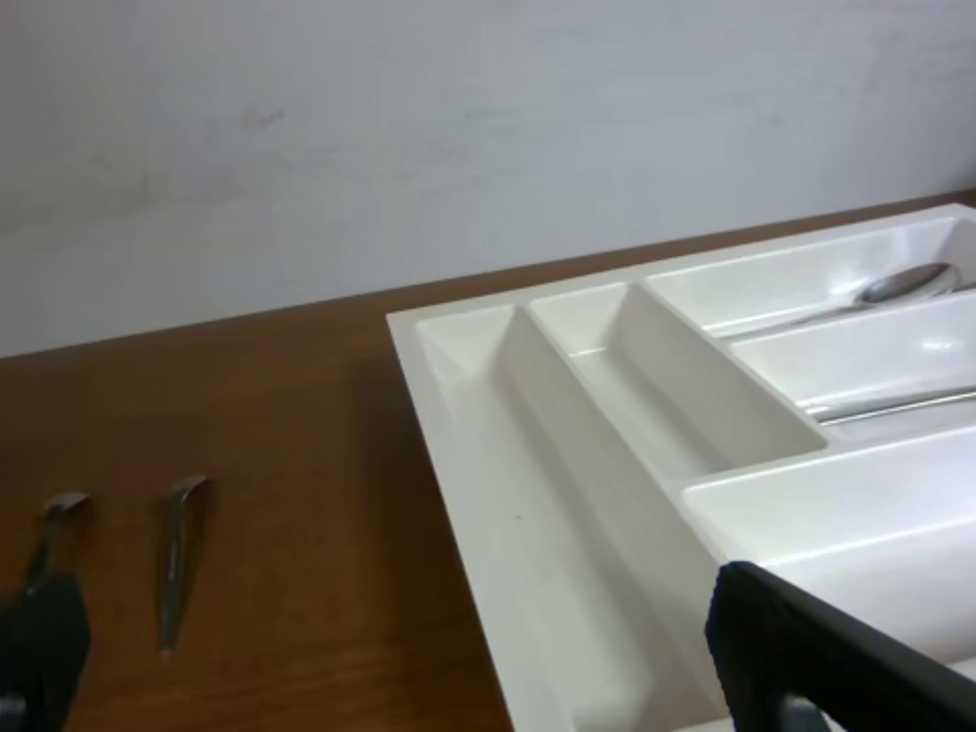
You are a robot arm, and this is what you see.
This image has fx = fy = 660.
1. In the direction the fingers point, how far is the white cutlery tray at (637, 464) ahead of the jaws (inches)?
Looks like 6.9 inches.
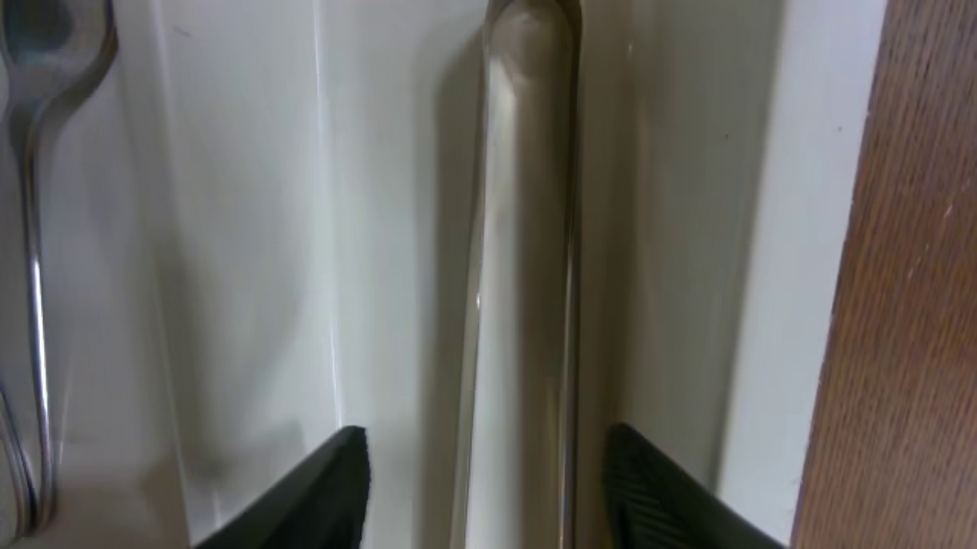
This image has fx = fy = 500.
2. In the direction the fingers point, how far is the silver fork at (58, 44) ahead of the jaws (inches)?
Looks like 2.1 inches.
